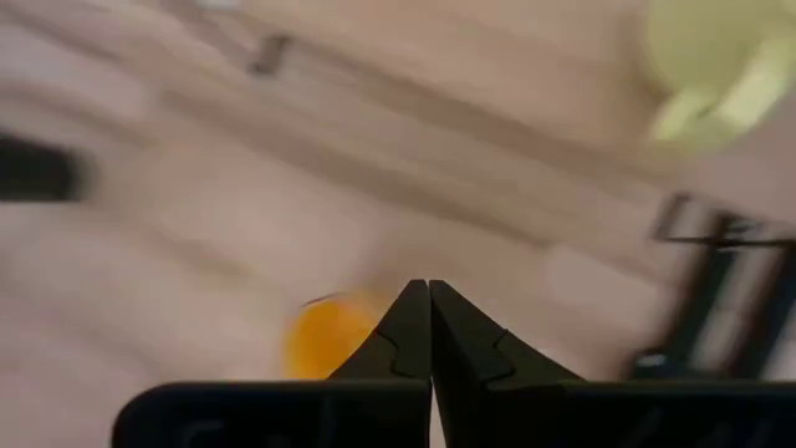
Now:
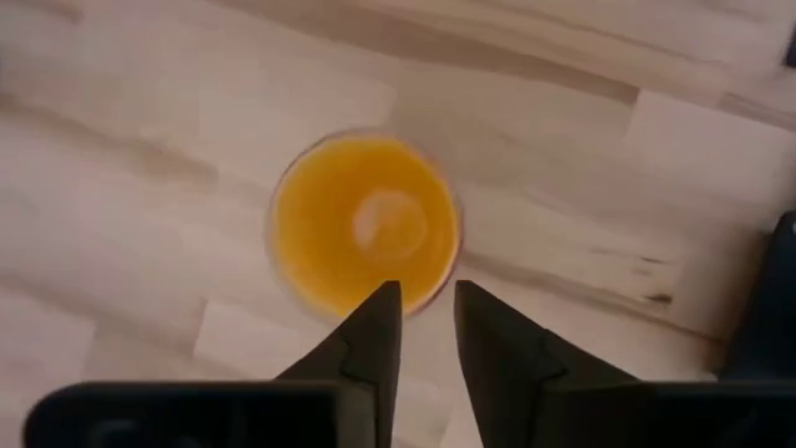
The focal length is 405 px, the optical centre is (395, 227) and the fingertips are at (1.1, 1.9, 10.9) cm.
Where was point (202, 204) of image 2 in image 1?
[235, 294]
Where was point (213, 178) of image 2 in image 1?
[245, 276]
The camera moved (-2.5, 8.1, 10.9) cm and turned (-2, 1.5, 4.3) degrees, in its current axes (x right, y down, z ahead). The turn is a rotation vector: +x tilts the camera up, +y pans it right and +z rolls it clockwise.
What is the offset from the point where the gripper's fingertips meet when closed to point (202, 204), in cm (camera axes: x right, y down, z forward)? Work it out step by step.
Match in image 1: (235, 294)
Lens distortion: small
Corrected for the turn = (235, 294) rotated by (2, -1.5, -4.3) degrees = (229, 292)
Parallax in y = 292 - 204 = 88 px
Pixels from centre = 292 - 227 = 65 px
Depth = (focal length · move down - pixels from centre · move ahead) / parallax = (405 · 8.1 - 65 · 10.9) / 88 = (3280.5 - 708.5) / 88 = 2572 / 88 = 29.2 cm
Right of the camera = (x - centre x) · depth / focal length = (202 - 395) · 29.2 / 405 = -13.9 cm
Down from the camera = (y - centre y) · depth / focal length = (204 - 227) · 29.2 / 405 = -1.7 cm
From the fingertips = (right, down, depth) - fingertips = (-13.9, -1.7, 29.2) - (1.1, 1.9, 10.9) = (-15.0, -3.6, 18.3) cm
Between the fingers? no
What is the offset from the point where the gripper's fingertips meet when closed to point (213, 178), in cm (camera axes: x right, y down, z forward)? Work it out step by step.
Match in image 1: (245, 276)
Lens distortion: small
Corrected for the turn = (245, 276) rotated by (2, -1.5, -4.3) degrees = (237, 274)
Parallax in y = 274 - 178 = 96 px
Pixels from centre = 274 - 227 = 47 px
Depth = (focal length · move down - pixels from centre · move ahead) / parallax = (405 · 8.1 - 47 · 10.9) / 96 = (3280.5 - 512.3) / 96 = 2768.2 / 96 = 28.8 cm
Right of the camera = (x - centre x) · depth / focal length = (213 - 395) · 28.8 / 405 = -12.9 cm
Down from the camera = (y - centre y) · depth / focal length = (178 - 227) · 28.8 / 405 = -3.5 cm
From the fingertips = (right, down, depth) - fingertips = (-12.9, -3.5, 28.8) - (1.1, 1.9, 10.9) = (-14.0, -5.4, 17.9) cm
Between the fingers? no
